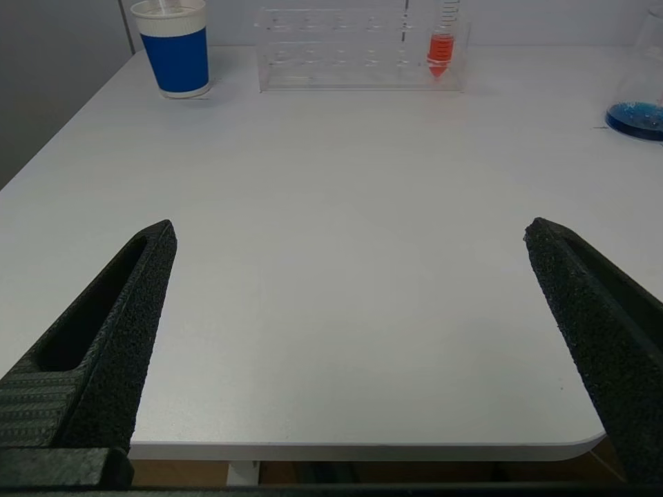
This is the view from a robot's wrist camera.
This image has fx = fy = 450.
How much farther away does the surface at (242,137) sit than the surface at (101,212)? Give it in centimeters. Round it.

9

What is the distance between the camera and the bench at (324,276)? Give it in centimeters. Round it.

29

What depth would a depth sensor at the camera report for the surface at (235,93)? Give it in centimeters. Round it.

52

What's the depth to the surface at (81,435)? Give it in centimeters. Round it.

7

Depth check: is the surface at (13,72) in front of the surface at (17,226) from the camera's point of view?

nope

